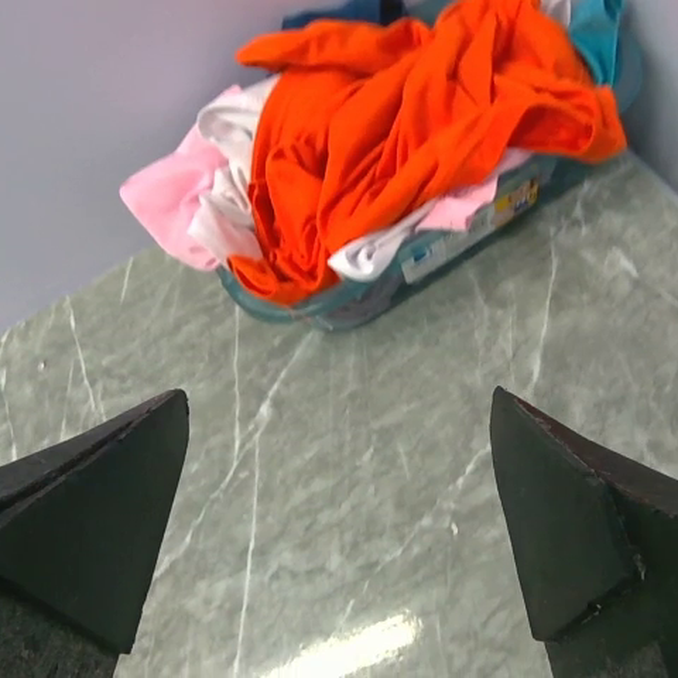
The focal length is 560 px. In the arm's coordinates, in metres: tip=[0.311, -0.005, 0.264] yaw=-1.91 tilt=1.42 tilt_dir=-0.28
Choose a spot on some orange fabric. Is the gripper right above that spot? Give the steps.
Orange fabric: pixel (393, 116)
Where the gripper would land: (501, 555)
Error right in the image ≈ -0.026 m
Error up in the image ≈ 0.305 m
Image right, in the arm's axes = (cos(yaw), sin(yaw)) = (cos(-1.91), sin(-1.91)) = (-0.333, -0.943)
Image up, in the arm's axes = (-sin(yaw), cos(yaw)) = (0.943, -0.333)
Move = error right × image right + error up × image up = -0.026 × (-0.333, -0.943) + 0.305 × (0.943, -0.333) = (0.296, -0.077) m
New position = tip + move = (0.311, -0.005) + (0.296, -0.077) = (0.607, -0.082) m
Length of the move = √(0.296² + (-0.077)²) = 0.306 m
Lined up (within 0.02 m)? 0.306 ≥ 0.02, so no
